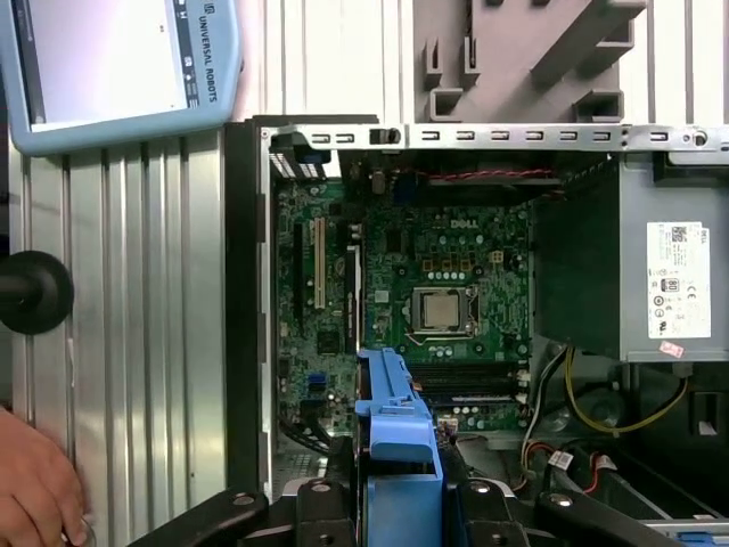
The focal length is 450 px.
Query: What's the depth to the power-supply box at (581, 262)? Measure in cm. Roughly is fine.
Result: The depth is 35 cm.
Query: delta depth the motherboard at (456, 256) vs the point at (591, 516)? Measure in cm. Roughly is fine.
Result: 34 cm farther.
Query: Camera-to-point at (224, 25) range? Measure in cm. Roughly is fine.
Result: Around 41 cm.
Query: Check whether the distance from the camera to the screen bezel at (213, 58) is below 100 cm. True or false?
Result: true
